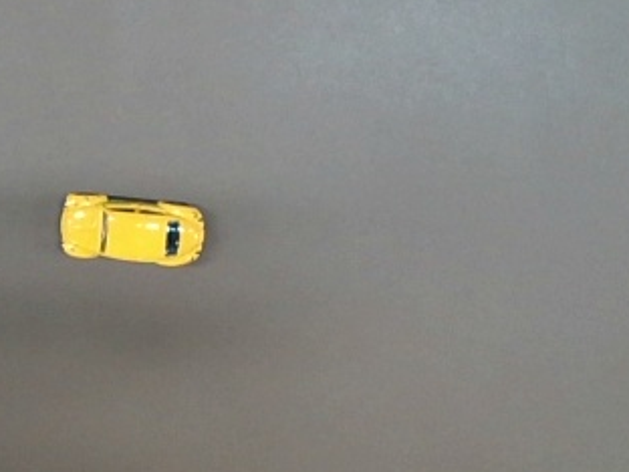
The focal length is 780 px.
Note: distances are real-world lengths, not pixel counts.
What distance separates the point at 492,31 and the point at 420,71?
0.06 m

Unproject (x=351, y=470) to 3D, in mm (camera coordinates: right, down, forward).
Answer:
(28, 184, 620)

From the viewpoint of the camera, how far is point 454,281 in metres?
0.60

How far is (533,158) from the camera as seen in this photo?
0.58m

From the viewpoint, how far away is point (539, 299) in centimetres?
60.0

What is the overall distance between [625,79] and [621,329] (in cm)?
18.4

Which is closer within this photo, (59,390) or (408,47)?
(408,47)

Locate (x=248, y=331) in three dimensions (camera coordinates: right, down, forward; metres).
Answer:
(-0.051, 0.074, 0.602)

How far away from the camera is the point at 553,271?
59.6 centimetres

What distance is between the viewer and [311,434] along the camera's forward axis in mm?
615

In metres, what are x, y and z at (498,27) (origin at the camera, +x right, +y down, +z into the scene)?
(0.129, -0.148, 0.564)

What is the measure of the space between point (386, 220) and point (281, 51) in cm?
14.6

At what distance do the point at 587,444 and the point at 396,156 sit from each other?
26.8cm

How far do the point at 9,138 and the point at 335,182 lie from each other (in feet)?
0.82

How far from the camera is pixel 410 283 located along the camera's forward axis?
1.953ft

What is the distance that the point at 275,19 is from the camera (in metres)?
0.56

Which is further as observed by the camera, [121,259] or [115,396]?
[115,396]

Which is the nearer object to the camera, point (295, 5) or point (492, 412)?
point (295, 5)

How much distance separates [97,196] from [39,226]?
2.46 inches

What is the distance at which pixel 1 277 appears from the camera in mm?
590

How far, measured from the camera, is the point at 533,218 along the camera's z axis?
589 mm
